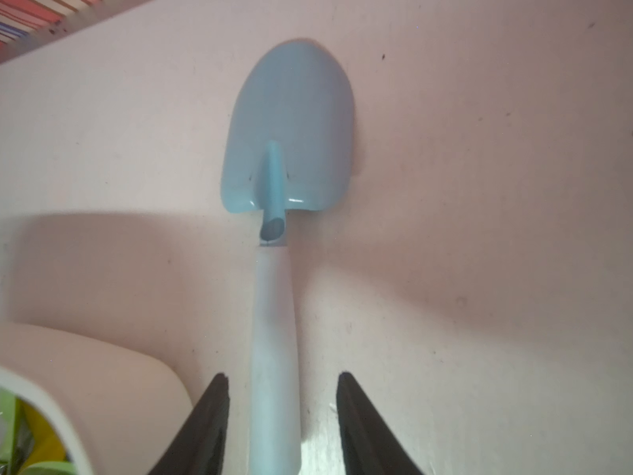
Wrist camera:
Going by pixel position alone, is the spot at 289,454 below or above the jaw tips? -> Below
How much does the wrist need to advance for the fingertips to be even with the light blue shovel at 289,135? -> Approx. 2.7 in
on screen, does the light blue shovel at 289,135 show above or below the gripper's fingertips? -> Above
